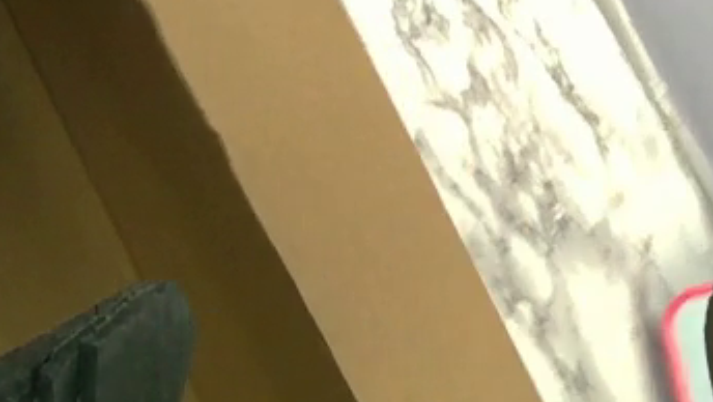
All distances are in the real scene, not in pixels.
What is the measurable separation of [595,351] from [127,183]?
0.290 m

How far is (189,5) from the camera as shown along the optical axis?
21.3cm

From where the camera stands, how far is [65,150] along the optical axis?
1.263 ft

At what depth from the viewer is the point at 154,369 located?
0.139 metres

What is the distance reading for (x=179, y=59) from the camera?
8.12 inches

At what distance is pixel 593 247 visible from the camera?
1.783 ft

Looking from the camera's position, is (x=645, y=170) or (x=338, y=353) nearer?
(x=338, y=353)

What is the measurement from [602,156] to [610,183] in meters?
0.019

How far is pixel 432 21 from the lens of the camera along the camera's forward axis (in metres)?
0.525

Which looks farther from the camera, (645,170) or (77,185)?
(645,170)

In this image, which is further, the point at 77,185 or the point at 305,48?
the point at 77,185

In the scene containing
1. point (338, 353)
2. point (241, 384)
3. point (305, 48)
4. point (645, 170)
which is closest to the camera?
point (338, 353)

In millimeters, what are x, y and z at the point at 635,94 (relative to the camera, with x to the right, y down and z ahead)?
(197, -75, 616)

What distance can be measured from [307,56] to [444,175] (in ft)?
0.896

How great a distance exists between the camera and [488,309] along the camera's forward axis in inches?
9.35

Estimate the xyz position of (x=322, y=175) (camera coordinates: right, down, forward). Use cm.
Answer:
(-0.7, -0.6, 21.8)

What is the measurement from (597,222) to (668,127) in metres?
0.124

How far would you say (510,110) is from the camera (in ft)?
1.768

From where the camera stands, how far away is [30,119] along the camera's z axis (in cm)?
38.1

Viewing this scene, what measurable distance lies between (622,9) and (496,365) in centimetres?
47.4

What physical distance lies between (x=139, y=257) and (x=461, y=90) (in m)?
0.222

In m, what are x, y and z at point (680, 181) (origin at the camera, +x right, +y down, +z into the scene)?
(0.230, -0.014, 0.615)

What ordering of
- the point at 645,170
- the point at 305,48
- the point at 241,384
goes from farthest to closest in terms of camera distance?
the point at 645,170 > the point at 241,384 > the point at 305,48
